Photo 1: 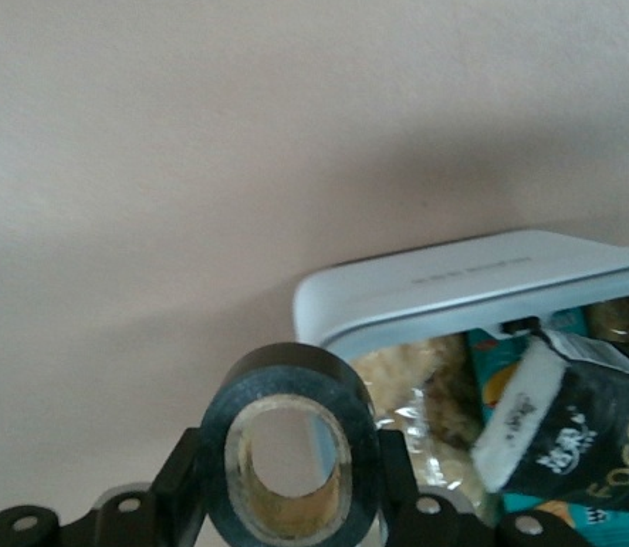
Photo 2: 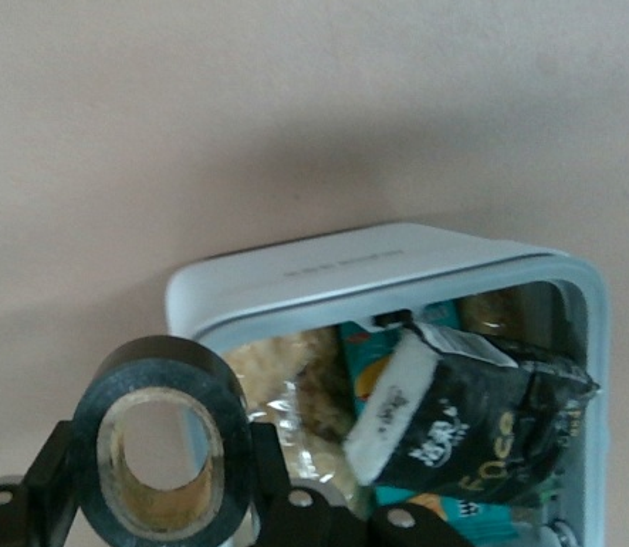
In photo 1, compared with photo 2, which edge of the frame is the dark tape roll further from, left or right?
left

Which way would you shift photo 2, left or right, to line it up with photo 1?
right

